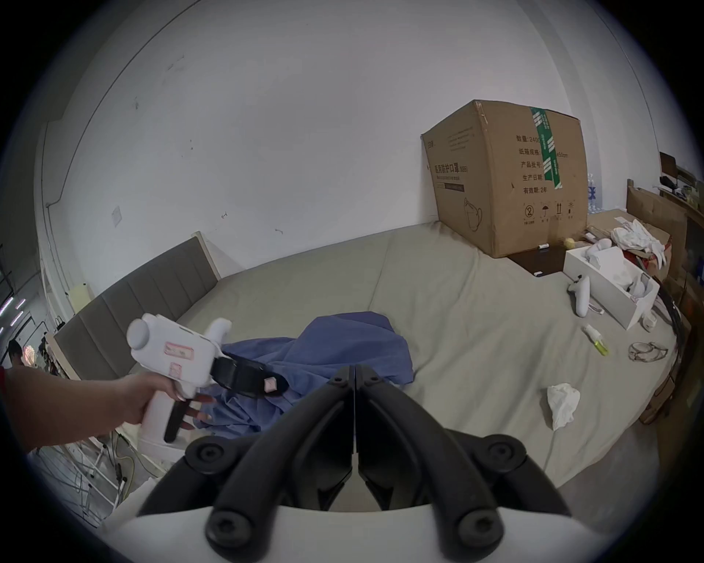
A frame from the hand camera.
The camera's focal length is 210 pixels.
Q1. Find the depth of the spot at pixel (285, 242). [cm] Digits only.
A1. 120.0

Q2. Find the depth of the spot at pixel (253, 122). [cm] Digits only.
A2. 86.4

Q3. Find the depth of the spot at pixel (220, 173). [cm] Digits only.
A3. 100.1

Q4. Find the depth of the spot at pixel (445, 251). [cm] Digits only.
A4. 69.3

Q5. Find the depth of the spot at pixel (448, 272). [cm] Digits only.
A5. 56.0

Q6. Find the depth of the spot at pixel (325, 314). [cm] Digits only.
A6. 54.3

